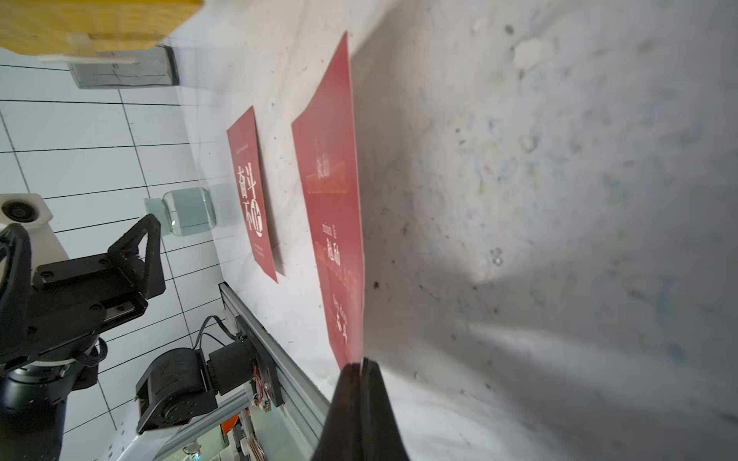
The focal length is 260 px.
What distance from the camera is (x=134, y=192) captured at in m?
0.573

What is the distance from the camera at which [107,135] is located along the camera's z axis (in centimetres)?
54.0

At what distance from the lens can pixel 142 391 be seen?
0.345 metres

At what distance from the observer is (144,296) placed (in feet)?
0.853

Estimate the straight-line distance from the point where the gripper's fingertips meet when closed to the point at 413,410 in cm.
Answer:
4.7

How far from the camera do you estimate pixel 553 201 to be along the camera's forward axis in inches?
2.39

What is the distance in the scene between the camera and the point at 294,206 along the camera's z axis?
0.183 meters

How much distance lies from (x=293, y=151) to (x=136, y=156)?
2.016 feet

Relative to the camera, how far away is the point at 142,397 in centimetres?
34.4

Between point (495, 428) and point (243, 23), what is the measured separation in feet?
0.844

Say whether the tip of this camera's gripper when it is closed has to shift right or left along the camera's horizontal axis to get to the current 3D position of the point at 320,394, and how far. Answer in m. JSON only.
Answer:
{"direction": "left", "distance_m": 0.037}

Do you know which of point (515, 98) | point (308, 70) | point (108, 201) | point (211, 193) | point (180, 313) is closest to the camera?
point (515, 98)

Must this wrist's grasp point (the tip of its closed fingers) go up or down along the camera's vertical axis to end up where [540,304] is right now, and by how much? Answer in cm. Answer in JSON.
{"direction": "up", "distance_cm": 3.3}

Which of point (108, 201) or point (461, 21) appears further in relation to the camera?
point (108, 201)

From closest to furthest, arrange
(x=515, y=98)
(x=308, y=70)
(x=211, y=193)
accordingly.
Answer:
(x=515, y=98), (x=308, y=70), (x=211, y=193)

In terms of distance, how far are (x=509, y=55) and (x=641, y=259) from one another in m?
0.050

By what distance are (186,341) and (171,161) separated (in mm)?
415

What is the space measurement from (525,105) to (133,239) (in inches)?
13.05

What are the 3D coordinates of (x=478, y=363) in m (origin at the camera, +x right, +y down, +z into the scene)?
(0.040, 0.042, 0.088)

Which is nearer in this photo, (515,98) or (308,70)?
(515,98)

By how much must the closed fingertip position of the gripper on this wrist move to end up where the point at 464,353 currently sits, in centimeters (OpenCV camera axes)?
(3.7, -1.0, -0.4)

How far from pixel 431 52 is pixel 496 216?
0.048 metres

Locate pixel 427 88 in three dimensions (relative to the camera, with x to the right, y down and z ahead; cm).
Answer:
(2.1, -4.1, 7.9)

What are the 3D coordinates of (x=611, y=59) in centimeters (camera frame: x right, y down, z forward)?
(4.8, -3.0, 4.9)

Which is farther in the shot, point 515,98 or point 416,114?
point 416,114

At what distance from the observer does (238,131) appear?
246 mm

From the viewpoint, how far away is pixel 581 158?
55mm
